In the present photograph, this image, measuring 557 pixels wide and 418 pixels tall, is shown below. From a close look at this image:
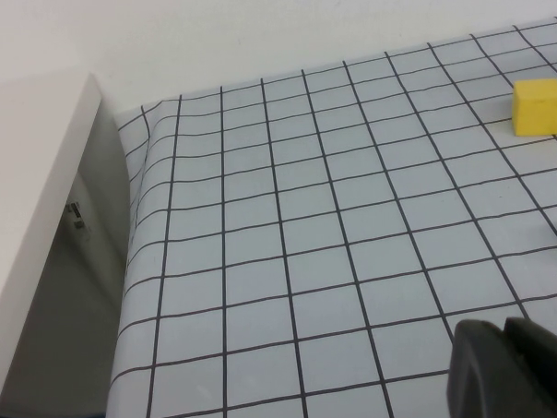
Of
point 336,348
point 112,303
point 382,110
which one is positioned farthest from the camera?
point 112,303

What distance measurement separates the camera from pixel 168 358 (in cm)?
38.7

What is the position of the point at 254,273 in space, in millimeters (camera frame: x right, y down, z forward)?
(-19, 50, 436)

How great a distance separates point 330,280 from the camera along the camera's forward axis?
416 mm

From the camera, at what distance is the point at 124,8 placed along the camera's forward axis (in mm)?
629

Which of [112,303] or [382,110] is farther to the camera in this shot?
[112,303]

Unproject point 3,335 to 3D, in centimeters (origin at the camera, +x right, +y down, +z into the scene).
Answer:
(-18.5, 8.5, 38.0)

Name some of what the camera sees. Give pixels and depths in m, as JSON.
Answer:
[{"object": "yellow block", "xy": [538, 106], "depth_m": 0.486}]

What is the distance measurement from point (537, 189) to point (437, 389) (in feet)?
0.66

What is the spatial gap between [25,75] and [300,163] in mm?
363

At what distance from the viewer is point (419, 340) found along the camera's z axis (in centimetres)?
36.3

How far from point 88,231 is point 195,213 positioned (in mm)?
279

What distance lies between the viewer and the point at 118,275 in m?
0.79

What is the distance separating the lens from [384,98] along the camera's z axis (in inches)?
23.78

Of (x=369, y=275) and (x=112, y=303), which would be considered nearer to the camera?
(x=369, y=275)

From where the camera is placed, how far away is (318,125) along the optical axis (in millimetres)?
588

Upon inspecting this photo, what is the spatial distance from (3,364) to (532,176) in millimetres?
420

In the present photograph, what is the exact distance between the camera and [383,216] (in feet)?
1.51
